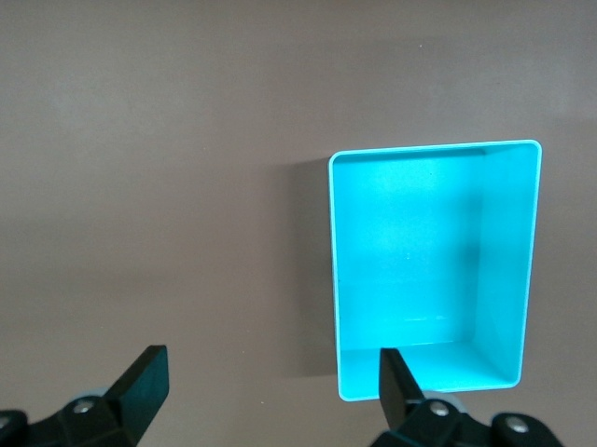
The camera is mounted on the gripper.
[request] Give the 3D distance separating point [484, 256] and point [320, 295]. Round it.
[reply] 10 inches
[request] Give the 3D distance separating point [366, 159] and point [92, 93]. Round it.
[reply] 15 inches
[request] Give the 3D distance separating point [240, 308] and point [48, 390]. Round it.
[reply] 13 inches
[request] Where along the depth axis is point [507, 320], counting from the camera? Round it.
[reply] 19 inches.
